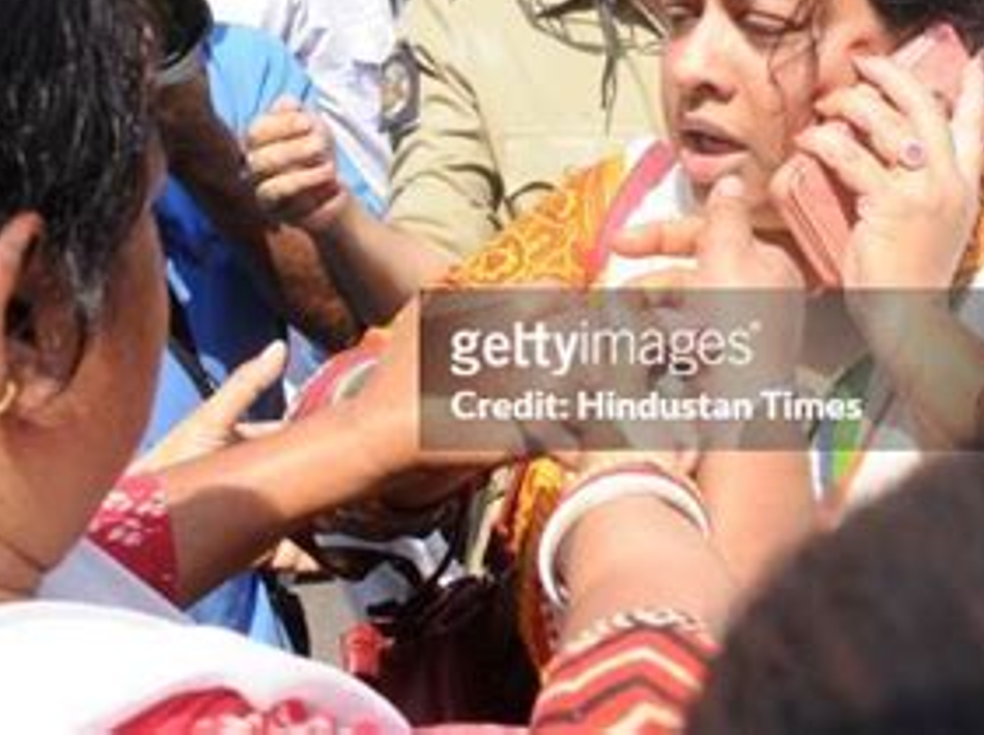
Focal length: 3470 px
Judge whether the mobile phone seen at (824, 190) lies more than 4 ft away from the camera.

Yes.

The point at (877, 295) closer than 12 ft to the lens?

Yes.

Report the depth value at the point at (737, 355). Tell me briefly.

6.1 ft from the camera.

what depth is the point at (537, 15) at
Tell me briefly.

Maybe 8.7 ft.

